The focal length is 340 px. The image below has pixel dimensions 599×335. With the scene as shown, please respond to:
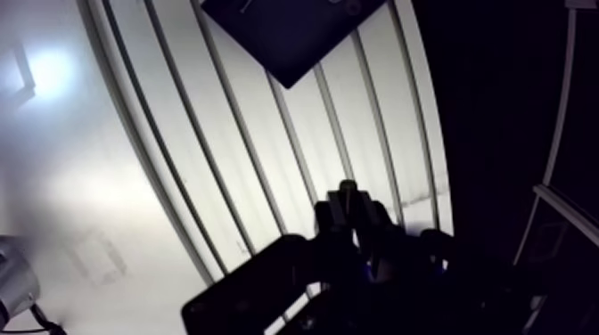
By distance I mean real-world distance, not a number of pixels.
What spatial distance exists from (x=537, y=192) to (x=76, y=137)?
1.935m

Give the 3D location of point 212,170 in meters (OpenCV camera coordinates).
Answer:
(-0.089, -0.001, 0.406)

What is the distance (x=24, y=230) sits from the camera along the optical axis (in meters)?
0.426

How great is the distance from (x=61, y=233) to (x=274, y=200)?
32.9cm

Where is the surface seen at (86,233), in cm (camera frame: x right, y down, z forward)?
(-28.7, 9.0, 42.6)

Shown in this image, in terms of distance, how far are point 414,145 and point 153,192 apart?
0.322 m

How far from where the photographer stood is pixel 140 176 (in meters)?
0.392

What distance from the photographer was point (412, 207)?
0.421 meters

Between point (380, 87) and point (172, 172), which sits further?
point (172, 172)

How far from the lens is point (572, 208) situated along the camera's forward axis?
1.219 metres

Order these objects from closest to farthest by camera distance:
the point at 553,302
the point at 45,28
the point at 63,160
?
the point at 45,28, the point at 63,160, the point at 553,302

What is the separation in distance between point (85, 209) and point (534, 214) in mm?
2017

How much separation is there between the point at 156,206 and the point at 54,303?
1.115ft

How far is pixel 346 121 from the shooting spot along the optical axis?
1.240 feet

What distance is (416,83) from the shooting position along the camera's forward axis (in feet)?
1.182

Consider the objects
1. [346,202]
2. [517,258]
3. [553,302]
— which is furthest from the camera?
[553,302]

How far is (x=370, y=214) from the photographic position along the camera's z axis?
0.492 feet

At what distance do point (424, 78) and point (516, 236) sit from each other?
175.0 cm

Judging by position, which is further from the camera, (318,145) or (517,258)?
(517,258)

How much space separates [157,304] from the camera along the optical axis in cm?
47.5

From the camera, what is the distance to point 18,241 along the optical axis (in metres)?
0.435

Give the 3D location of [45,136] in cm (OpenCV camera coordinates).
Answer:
(-31.8, -4.5, 36.9)

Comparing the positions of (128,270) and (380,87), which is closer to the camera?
(380,87)
